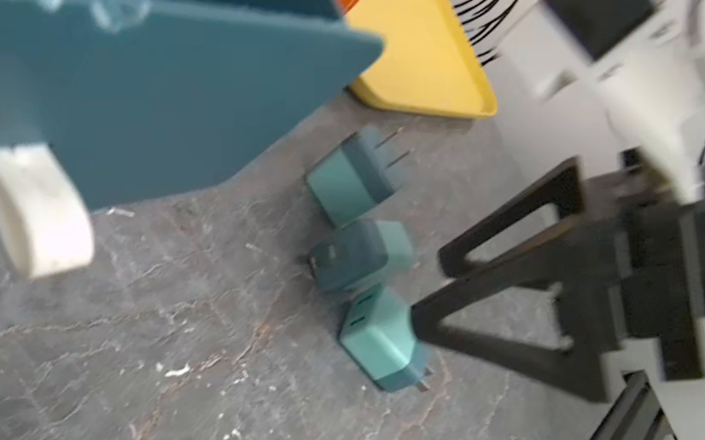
Can you tell how far pixel 241,377 is from the camera?
[A] 26.3cm
[B] 14.3cm
[A] 26.3cm

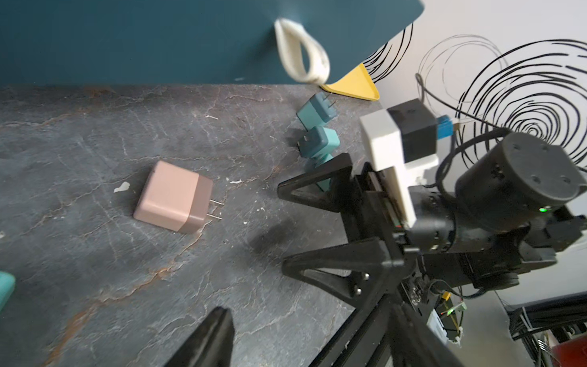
Can you tell how far pixel 85,266 is from the camera?
[A] 37.0cm
[B] 17.8cm
[B] 17.8cm

